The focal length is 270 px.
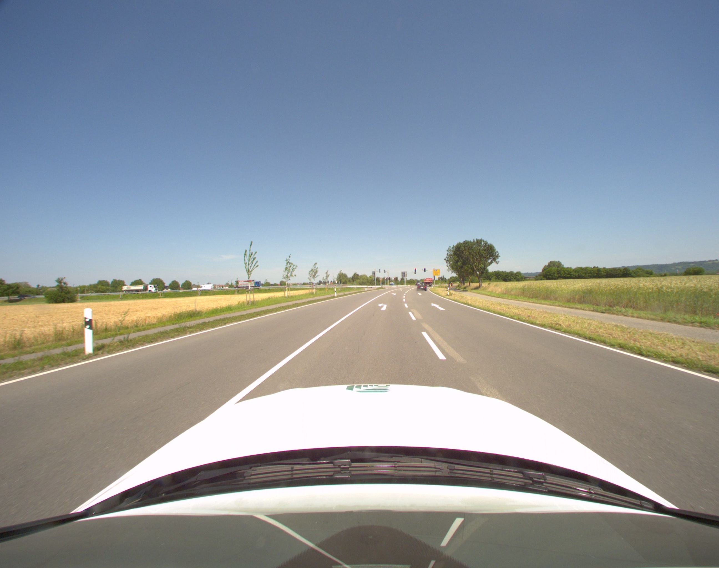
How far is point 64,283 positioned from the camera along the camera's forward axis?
63.3 m

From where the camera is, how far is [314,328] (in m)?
9.32

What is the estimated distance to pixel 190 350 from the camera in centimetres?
632

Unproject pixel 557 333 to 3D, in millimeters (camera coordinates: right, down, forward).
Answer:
(5771, 1505, 8048)

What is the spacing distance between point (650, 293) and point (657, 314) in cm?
276

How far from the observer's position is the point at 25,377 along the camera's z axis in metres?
4.52

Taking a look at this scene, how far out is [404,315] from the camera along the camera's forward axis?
41.8ft

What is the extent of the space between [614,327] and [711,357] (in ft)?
12.8

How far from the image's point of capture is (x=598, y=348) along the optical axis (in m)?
6.19

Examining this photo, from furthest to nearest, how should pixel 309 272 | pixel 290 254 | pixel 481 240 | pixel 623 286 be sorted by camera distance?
pixel 309 272 → pixel 481 240 → pixel 290 254 → pixel 623 286

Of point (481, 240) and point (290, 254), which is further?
point (481, 240)

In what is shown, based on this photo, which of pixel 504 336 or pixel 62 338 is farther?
pixel 62 338

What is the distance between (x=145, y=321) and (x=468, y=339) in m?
18.0

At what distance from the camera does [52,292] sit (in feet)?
201

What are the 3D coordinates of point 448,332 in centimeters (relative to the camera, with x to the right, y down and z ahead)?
(258, 152, 824)

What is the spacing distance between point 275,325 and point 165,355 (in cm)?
433

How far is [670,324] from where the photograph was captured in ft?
32.5

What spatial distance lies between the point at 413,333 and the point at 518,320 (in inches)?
211

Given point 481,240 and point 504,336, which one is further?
point 481,240

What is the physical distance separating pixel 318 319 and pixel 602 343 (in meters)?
9.41

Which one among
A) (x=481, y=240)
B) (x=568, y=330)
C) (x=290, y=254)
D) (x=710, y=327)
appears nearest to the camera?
(x=568, y=330)

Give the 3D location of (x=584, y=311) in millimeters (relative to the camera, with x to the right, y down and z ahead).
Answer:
(11544, 1523, 14105)

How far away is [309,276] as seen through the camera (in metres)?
56.7
